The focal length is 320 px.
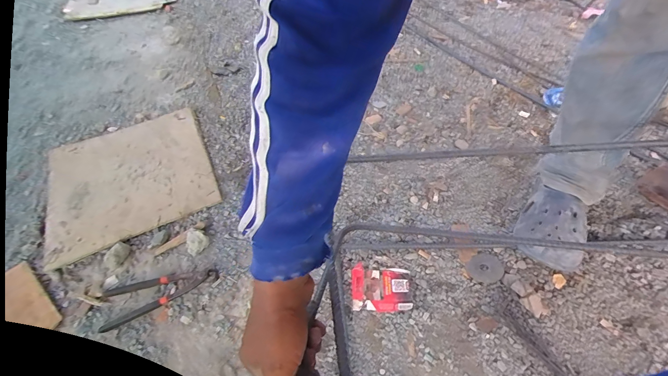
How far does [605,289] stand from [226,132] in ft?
3.094

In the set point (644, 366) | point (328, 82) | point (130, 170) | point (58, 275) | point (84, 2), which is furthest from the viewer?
point (84, 2)

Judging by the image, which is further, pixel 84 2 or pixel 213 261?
pixel 84 2

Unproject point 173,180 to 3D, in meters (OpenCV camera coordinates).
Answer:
(-0.394, -0.019, 0.798)

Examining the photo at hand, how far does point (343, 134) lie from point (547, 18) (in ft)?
4.416

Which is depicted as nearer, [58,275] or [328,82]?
[328,82]

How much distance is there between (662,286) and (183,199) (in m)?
0.954

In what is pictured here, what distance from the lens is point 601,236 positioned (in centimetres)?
64.7

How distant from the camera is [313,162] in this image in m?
0.259

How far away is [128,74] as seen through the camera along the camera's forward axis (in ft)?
3.665

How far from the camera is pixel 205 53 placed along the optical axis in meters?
1.248

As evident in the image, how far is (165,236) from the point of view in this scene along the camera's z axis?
27.46 inches

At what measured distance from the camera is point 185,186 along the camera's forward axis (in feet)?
2.540

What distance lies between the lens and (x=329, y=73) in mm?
236

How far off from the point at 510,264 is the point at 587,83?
0.337 m

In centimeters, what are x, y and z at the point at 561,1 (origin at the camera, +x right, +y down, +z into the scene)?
(87.5, -72.0, 125.1)

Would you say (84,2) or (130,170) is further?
(84,2)

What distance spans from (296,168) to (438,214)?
1.715ft

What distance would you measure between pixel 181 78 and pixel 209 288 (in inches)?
31.64

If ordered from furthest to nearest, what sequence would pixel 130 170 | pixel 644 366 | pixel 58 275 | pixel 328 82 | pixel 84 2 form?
1. pixel 84 2
2. pixel 130 170
3. pixel 58 275
4. pixel 644 366
5. pixel 328 82

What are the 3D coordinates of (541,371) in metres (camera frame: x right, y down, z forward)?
(0.332, 0.292, 0.518)

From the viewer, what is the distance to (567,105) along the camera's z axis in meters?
0.521

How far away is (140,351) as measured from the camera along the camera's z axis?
563 mm
